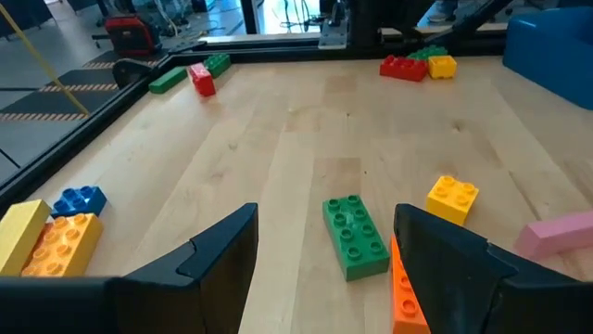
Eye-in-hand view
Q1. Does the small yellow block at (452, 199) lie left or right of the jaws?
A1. Right!

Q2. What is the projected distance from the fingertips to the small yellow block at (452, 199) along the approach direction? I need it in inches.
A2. 4.8 in from the fingertips.

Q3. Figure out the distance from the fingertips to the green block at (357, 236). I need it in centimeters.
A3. My estimate: 12.0 cm.

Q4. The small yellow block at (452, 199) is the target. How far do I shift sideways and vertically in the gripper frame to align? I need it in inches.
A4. Shift 4.5 in to the right and 1.9 in down.

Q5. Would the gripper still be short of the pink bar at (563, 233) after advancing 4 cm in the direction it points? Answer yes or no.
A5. yes

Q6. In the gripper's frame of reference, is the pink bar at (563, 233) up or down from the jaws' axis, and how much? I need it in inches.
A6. The up/down offset of the pink bar at (563, 233) from the tool axis, in the gripper's frame, is 2.2 in down.

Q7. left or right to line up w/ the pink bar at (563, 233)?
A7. The answer is right.

